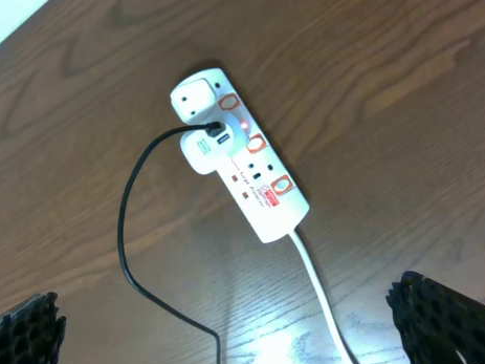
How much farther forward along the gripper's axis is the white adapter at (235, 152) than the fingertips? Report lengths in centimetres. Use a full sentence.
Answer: To be level with the white adapter at (235, 152), the gripper must still advance 26.6 centimetres.
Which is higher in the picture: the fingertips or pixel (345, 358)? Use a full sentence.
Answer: The fingertips are higher in the picture.
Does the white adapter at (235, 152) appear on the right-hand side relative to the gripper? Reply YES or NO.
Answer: YES.
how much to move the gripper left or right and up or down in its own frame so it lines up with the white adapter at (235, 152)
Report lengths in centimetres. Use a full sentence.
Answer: Move the gripper 2.2 centimetres to the right and 4.3 centimetres down.
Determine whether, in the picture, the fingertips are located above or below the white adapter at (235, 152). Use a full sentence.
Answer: The fingertips appear below the white adapter at (235, 152) in the picture.
